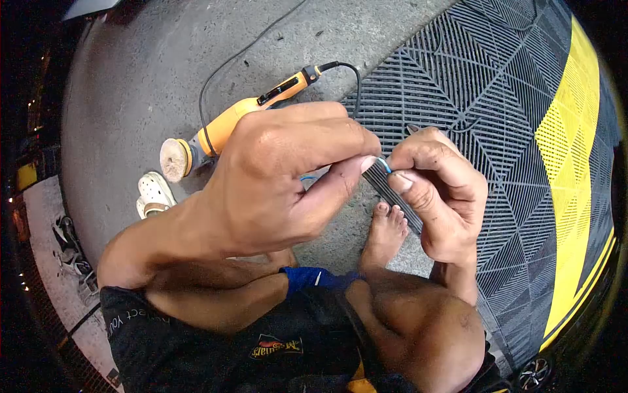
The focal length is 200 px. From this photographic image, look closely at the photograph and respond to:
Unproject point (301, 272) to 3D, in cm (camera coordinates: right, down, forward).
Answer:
(-3.8, 17.6, 41.7)

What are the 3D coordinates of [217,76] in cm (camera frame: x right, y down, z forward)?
(-26.5, -30.1, 41.8)

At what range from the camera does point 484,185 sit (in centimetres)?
10.4

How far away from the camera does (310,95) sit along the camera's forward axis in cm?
40.2

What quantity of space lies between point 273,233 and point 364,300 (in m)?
0.256

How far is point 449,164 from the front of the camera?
100 mm

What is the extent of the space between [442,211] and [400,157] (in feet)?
0.151

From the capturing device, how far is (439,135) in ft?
0.365

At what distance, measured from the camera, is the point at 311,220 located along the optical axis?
10.3 cm

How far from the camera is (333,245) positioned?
0.496 meters

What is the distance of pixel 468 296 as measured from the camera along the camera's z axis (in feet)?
0.618

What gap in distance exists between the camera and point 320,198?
10.4 centimetres

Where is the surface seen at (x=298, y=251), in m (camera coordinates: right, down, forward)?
(-0.055, 0.161, 0.523)

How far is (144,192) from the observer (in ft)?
1.638
